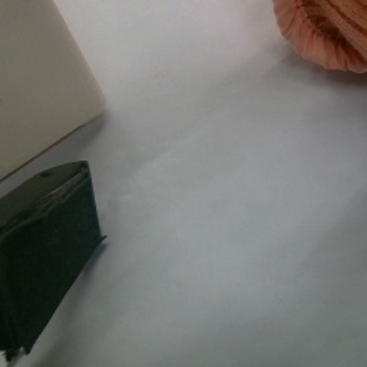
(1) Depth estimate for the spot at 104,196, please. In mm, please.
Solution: About 105 mm
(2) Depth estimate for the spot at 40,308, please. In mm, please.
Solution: About 69 mm
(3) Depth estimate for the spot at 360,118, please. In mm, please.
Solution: About 107 mm
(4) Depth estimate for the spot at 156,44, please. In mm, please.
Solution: About 127 mm
